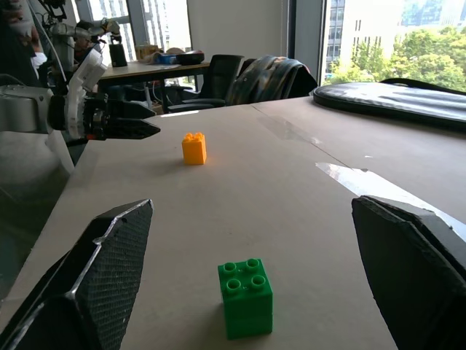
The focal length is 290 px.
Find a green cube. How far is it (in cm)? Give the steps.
Pixel: (245, 297)
Edge pixels: (242, 261), (252, 335)
Apparent size = sqrt((252 - 242)**2 + (335 - 261)**2) = 75 px
Actual size ~ 4.7 cm
Depth = focal length * actual size / apparent size = 290 * 4.7 / 75 = 18.2 cm
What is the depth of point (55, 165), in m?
0.631
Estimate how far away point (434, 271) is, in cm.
6.1
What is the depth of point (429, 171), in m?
0.361
